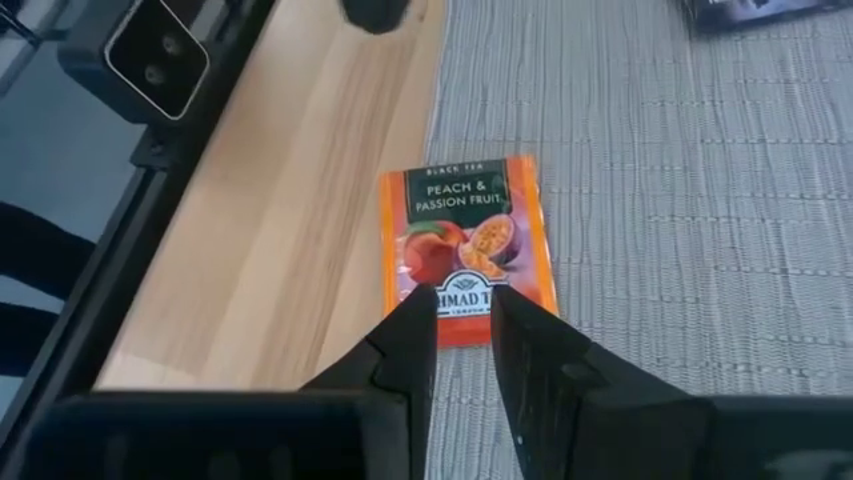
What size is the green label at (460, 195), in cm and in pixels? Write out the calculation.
True size ≈ 4.3 cm
Endpoints: (407, 202), (508, 190)
Apparent size = √((508 - 407)² + (202 - 190)²) = 102 px
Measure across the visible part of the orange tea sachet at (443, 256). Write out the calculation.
True size ≈ 6.6 cm
Endpoints: (382, 265), (546, 243)
Apparent size = √((546 - 382)² + (265 - 243)²) = 165 px
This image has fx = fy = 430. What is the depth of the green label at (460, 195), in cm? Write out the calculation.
Distance from the camera = focal length · true size / apparent size = 430 · 4.3 / 102 = 18.1 cm
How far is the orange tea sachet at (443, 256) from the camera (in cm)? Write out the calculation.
Distance from the camera = focal length · true size / apparent size = 430 · 6.6 / 165 = 17.2 cm
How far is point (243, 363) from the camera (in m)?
0.173
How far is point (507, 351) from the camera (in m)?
0.096
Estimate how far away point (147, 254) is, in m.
0.202
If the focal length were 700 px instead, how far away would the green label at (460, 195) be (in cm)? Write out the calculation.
Distance from the camera = focal length · true size / apparent size = 700 · 4.3 / 102 = 29.5 cm
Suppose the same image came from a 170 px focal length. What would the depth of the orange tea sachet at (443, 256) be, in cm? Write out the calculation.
Distance from the camera = focal length · true size / apparent size = 170 · 6.6 / 165 = 6.8 cm
